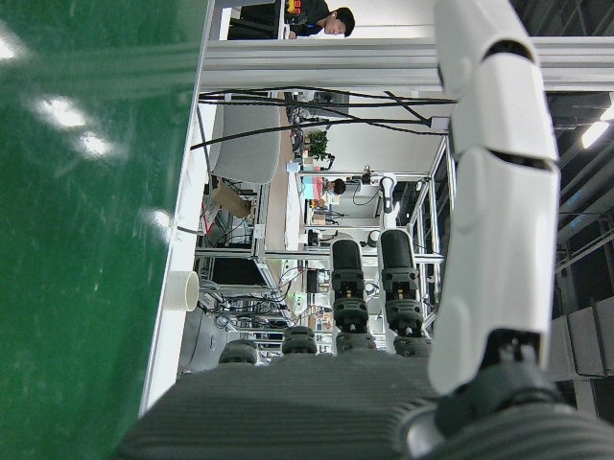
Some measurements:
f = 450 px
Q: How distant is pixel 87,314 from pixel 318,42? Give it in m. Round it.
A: ~0.46 meters
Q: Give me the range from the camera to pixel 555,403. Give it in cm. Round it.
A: ~7 centimeters
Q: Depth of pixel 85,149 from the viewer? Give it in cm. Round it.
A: ~20 centimeters
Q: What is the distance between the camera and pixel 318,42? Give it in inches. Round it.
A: ~22 inches
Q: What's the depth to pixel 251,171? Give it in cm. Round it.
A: ~187 centimeters
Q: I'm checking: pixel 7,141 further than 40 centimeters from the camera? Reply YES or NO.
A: NO
